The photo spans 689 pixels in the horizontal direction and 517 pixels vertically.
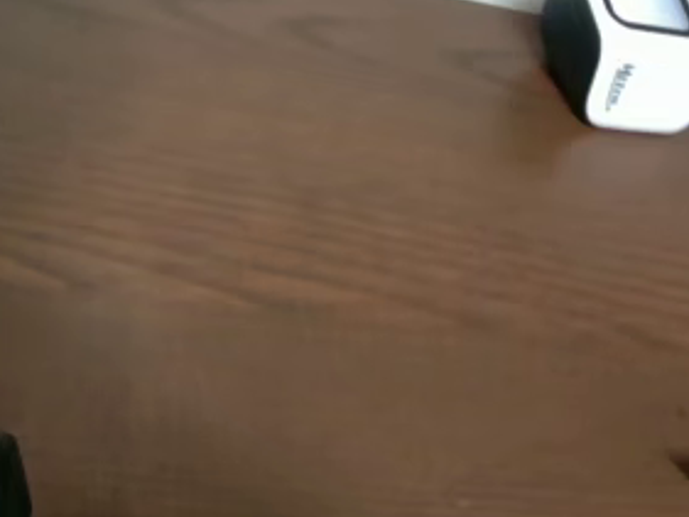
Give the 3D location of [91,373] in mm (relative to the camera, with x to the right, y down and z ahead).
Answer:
(-87, 39, 287)

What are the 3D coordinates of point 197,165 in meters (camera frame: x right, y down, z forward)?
(-0.069, -0.045, 0.381)

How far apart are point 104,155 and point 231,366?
0.430ft

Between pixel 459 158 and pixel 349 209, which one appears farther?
pixel 459 158

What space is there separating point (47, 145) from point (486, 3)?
1.208ft

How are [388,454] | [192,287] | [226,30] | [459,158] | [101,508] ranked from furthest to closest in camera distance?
[226,30]
[459,158]
[192,287]
[388,454]
[101,508]

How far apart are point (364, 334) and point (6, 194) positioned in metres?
0.160

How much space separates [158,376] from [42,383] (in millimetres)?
38

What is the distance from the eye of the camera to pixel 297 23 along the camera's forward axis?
0.506 metres

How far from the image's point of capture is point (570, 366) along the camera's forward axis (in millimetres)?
341

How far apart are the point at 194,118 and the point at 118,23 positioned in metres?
0.096

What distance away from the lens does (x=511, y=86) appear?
51.1cm

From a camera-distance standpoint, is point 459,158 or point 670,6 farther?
point 670,6

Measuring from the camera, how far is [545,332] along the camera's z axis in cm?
35.2

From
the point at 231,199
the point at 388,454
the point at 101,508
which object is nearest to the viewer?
the point at 101,508

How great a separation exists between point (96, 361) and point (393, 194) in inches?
6.70

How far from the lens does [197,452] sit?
10.77 inches

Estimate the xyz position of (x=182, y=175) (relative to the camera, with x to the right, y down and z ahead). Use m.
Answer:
(-0.074, -0.039, 0.374)

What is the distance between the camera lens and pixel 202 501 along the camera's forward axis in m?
0.262

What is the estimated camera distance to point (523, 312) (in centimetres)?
35.8

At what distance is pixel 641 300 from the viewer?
1.258ft

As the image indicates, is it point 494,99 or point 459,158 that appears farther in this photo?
point 494,99

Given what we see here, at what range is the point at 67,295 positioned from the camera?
0.309 metres
